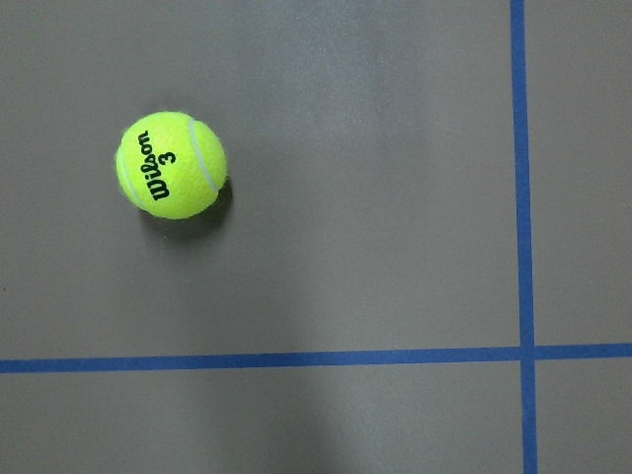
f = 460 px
Ignore everything else; how wide is the ball, in cm?
=> 6.5cm.
